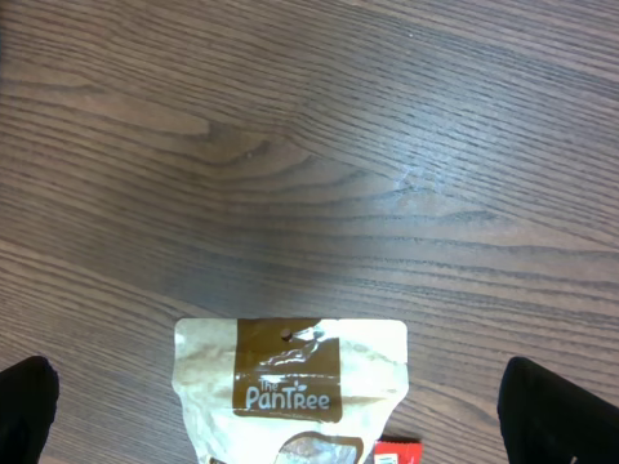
(1) How much more distant from the viewpoint is pixel (115, 423) than pixel (195, 87) in meters? Return JSON.
Solution: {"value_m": 0.042}
(2) Camera-to-pixel (596, 218) range in meters? Return JSON.
Solution: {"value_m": 0.272}
(3) How far back from the lens is pixel (112, 289) in meters? Return JSON.
Solution: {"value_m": 0.283}
(4) How far does the camera sit from pixel (397, 427) in meters? Return JSON.
Solution: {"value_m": 0.298}
(5) How far is pixel (112, 289) from pixel (115, 423) in meters? Return JSON.
Solution: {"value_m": 0.106}
(6) Work out how far pixel (517, 123) is from the camera's viewpoint. Measure in meters. Return JSON.
Solution: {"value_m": 0.262}
(7) Check whether the distance from the camera to pixel (53, 267) exceeds 0.4 m. Return JSON.
Solution: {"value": false}
